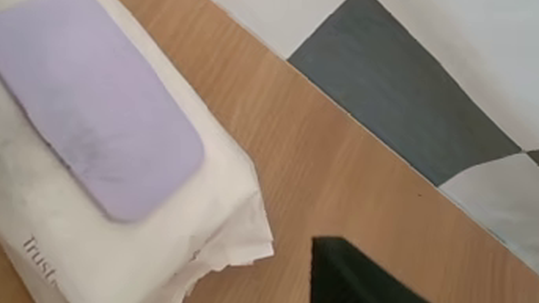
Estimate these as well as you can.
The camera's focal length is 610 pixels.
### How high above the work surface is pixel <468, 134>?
2.2 inches

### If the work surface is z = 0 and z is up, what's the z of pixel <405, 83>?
1.9 inches

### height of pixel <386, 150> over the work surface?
0.0 inches

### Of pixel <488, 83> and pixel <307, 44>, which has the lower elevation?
pixel <307, 44>

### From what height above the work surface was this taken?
12.4 inches

